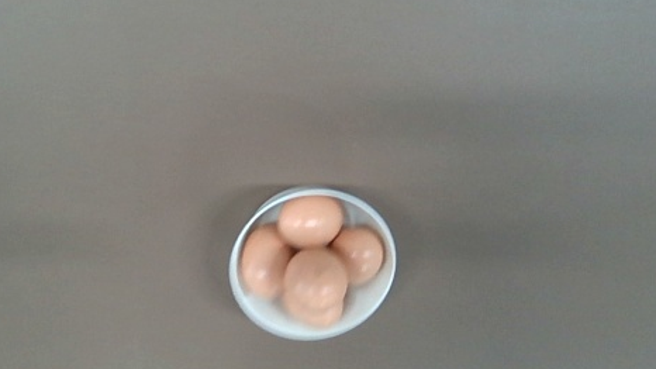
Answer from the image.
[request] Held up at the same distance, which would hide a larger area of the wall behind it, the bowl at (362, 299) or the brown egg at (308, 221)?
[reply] The bowl.
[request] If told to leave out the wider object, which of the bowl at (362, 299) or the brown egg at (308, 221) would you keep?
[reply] The brown egg.
